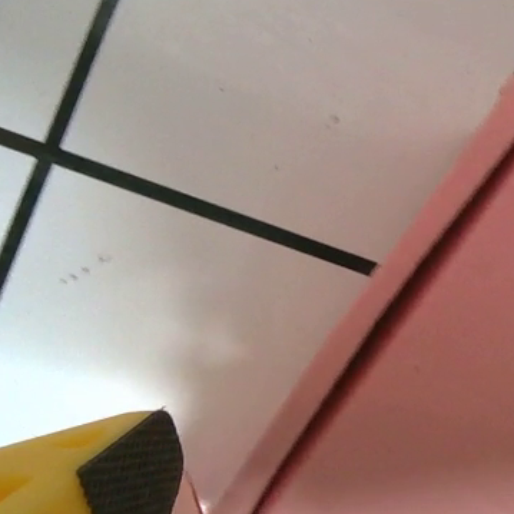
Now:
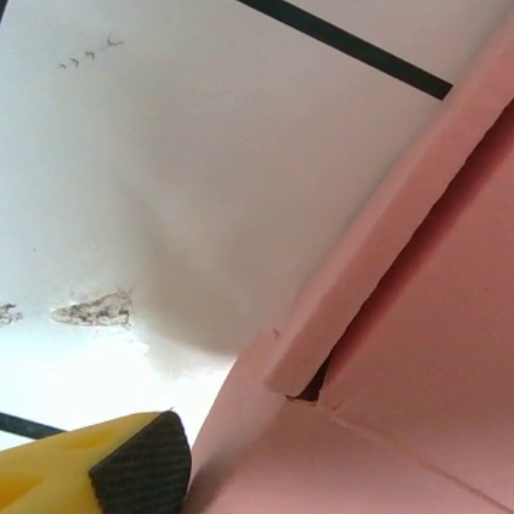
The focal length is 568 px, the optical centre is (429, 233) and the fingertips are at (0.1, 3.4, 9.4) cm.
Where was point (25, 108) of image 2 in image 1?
[32, 316]
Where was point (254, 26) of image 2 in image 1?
[212, 235]
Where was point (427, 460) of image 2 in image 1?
out of view
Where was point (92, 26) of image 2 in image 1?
[87, 249]
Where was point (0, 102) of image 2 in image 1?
[14, 311]
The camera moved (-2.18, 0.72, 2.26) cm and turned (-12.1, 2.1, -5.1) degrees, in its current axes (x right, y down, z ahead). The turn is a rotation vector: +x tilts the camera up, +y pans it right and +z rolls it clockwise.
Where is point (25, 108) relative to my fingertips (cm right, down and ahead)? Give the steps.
Same point in image 1: (32, 316)
Lens distortion: small
Without the rotation = (32, 316) rotated by (12.1, -2.1, 5.1) degrees = (0, 159)
Shift in y = 159 - 108 = 51 px
Pixels from centre = 159 - 233 = -74 px
Depth = (focal length * move down - pixels from centre * move ahead) / shift = (568 * 0.72 - (-74) * 2.26) / 51 = (408.96 - (-167.24)) / 51 = 576.2 / 51 = 11.3 cm
Right of the camera ~ -8.2 cm
Down from the camera ~ -2.5 cm
From the fingertips = (right, down, depth) - fingertips = (-8.2, -2.5, 11.3) - (0.1, 3.4, 9.4) = (-8.3, -5.9, 1.9) cm
Between the fingers? no
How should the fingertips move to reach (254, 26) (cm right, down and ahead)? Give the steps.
Same point in image 1: (212, 235)
Lens distortion: small
Without the rotation = (212, 235) rotated by (12.1, -2.1, 5.1) degrees = (188, 91)
Shift in x = 188 - 254 = -66 px
Pixels from centre = 188 - 429 = -241 px
Depth = (focal length * move right - pixels from centre * move ahead) / shift = (568 * (-2.18) - (-241) * 2.26) / (-66) = (-1238.24 - (-544.66)) / (-66) = -693.58 / (-66) = 10.5 cm
Right of the camera = (x - centre x) * depth / focal length = (254 - 429) * 10.5 / 568 = -3.2 cm
Down from the camera = (y - centre y) * depth / focal length = (26 - 233) * 10.5 / 568 = -3.8 cm
From the fingertips = (right, down, depth) - fingertips = (-3.2, -3.8, 10.5) - (0.1, 3.4, 9.4) = (-3.3, -7.2, 1.1) cm
Between the fingers? no
